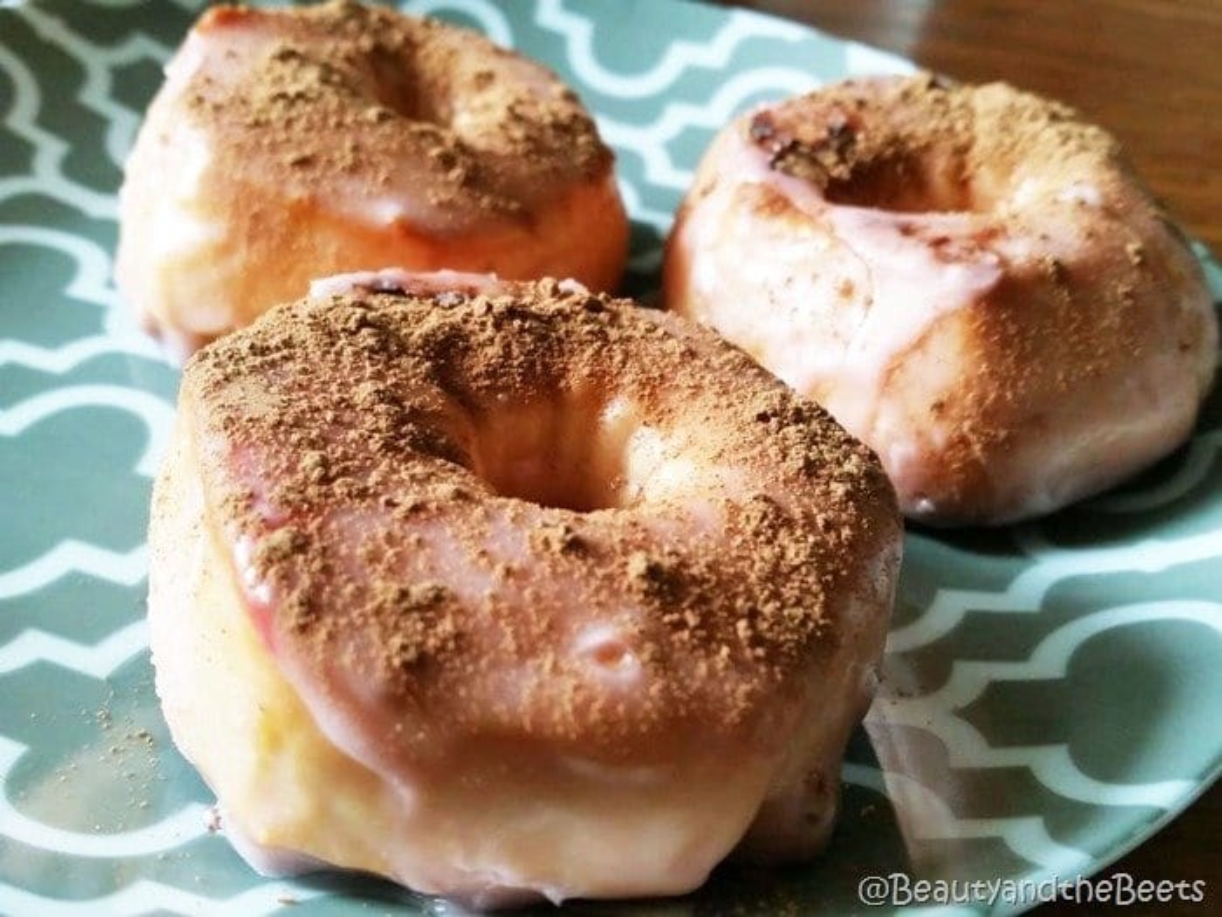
0.17 m of clearance, enough for the doughnut seen at column 510, row 592? Format: JSON Answer: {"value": true}
What is the depth value of the doughnut seen at column 510, row 592? Measure in m. Format: JSON Answer: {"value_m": 0.251}
